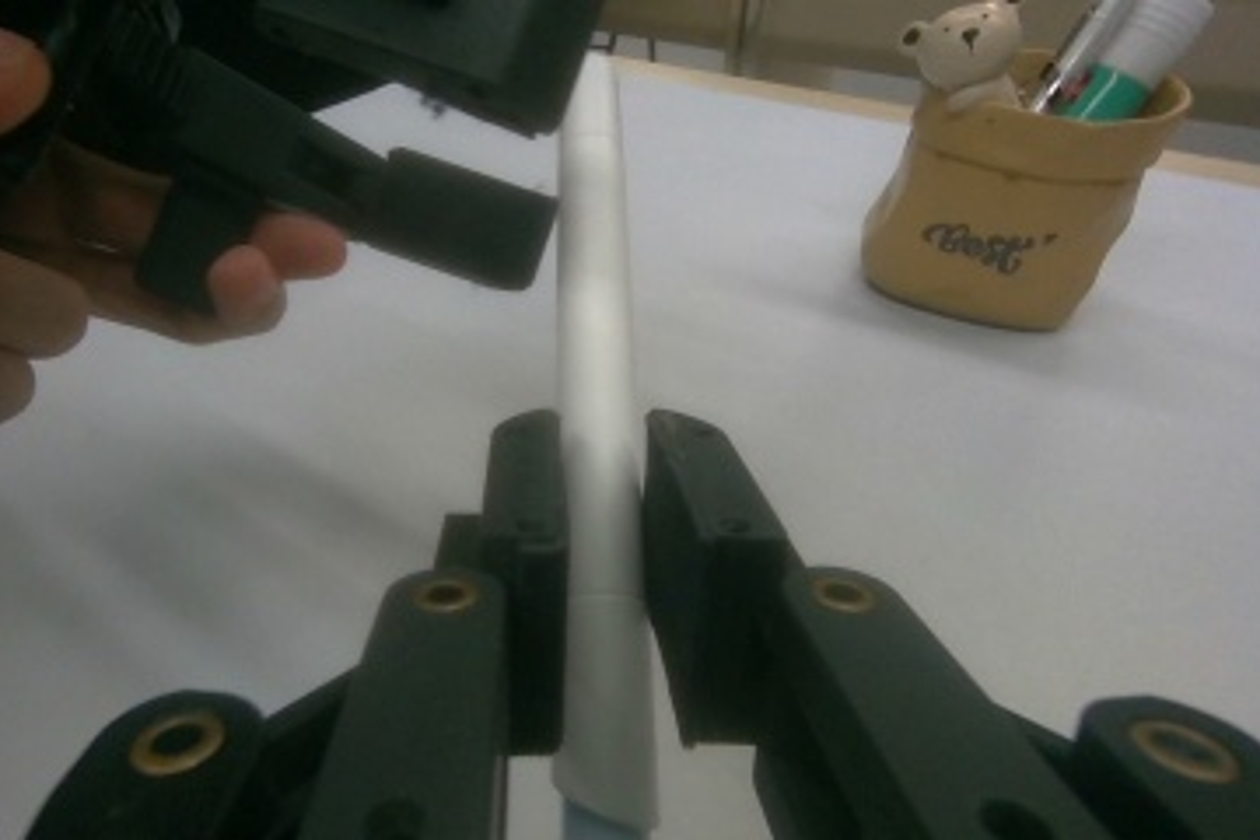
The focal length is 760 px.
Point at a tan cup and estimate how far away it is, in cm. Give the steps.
Pixel: (1002, 211)
Edge pixels: (916, 134), (1123, 229)
Size in pixels = √((1123 - 916)² + (229 - 134)²) = 228 px
Actual size ≈ 7.3 cm
Depth = focal length · actual size / size in pixels = 760 · 7.3 / 228 = 24.3 cm
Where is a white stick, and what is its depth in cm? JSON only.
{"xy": [603, 761], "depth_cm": 7.7}
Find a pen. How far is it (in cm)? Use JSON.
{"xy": [1079, 50], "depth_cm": 24.0}
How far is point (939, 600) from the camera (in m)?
0.190
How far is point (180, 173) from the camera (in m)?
0.158
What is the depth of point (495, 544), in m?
0.069
